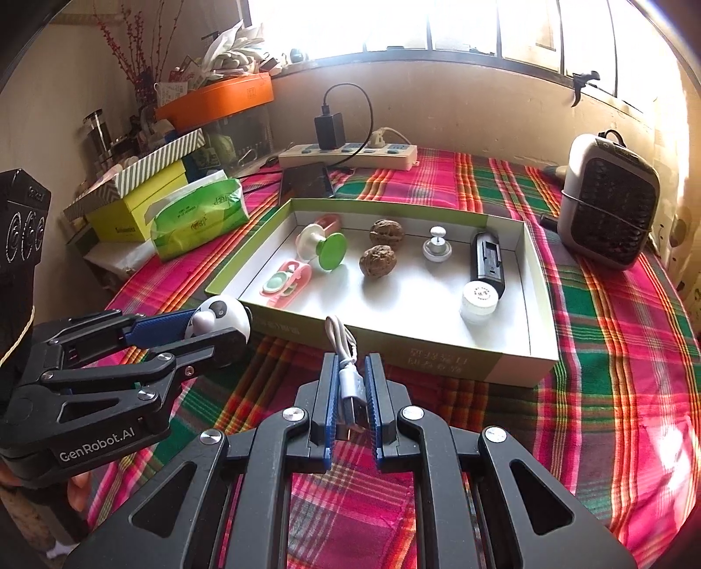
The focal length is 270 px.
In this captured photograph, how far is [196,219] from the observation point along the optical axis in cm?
29.1

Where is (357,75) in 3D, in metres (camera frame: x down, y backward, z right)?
(-0.463, -0.432, 0.019)

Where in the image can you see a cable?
[345,367]

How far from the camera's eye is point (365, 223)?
0.872 feet

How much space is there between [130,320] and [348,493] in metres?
0.159

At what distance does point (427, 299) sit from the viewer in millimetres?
201

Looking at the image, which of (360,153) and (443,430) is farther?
(360,153)

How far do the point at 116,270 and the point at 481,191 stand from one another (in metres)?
0.581

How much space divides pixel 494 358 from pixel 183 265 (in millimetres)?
329

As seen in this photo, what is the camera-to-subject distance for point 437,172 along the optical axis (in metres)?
0.381

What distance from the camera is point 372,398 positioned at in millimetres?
88

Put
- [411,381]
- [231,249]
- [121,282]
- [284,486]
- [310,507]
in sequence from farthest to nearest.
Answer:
[121,282], [231,249], [411,381], [310,507], [284,486]

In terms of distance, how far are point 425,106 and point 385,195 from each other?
29.7 cm

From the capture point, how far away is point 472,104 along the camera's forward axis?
0.394m

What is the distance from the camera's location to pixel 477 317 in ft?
0.566

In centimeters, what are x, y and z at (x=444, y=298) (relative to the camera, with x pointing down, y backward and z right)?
(0.3, -19.9, 7.4)

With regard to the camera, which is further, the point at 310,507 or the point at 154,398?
the point at 310,507

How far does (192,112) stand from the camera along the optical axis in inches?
15.37
